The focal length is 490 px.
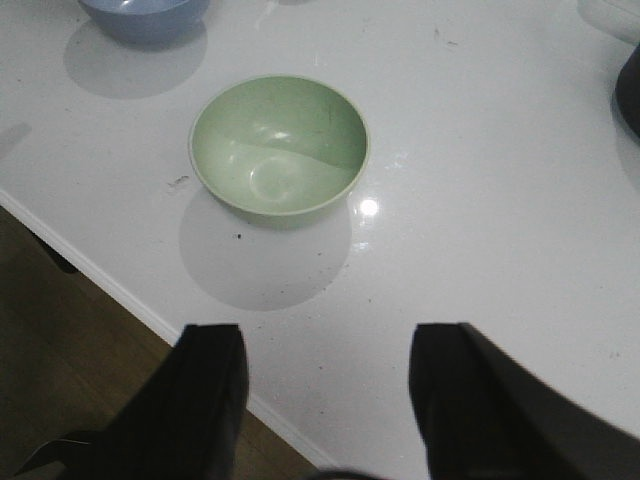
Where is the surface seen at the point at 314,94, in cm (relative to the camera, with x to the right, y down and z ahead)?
(-0.2, -10.7, 39.2)

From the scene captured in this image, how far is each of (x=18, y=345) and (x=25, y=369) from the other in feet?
0.188

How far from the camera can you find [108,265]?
0.373 metres

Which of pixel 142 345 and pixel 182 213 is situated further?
pixel 142 345

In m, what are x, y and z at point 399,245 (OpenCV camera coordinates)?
(0.066, 0.014, 0.390)

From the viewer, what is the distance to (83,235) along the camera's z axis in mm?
385

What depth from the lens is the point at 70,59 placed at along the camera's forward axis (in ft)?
1.569

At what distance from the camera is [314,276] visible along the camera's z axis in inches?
14.71

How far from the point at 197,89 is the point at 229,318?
0.230 m

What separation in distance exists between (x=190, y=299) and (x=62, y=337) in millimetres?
847

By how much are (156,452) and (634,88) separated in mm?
513

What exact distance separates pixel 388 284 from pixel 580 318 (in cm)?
14.2

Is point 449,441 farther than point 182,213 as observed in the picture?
No

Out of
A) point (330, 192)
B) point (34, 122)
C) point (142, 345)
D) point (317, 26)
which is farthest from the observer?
point (142, 345)

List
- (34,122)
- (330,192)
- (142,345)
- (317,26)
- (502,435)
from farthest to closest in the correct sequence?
(142,345)
(317,26)
(34,122)
(330,192)
(502,435)

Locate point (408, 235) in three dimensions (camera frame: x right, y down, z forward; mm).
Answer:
(74, 6, 395)

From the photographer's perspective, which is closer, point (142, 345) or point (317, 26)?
point (317, 26)

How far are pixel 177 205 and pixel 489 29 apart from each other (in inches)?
14.73

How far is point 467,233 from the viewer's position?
398 mm

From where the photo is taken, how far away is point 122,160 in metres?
0.421

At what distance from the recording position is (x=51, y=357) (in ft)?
3.401

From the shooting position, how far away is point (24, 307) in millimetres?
1086

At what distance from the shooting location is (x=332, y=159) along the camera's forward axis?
0.406 metres
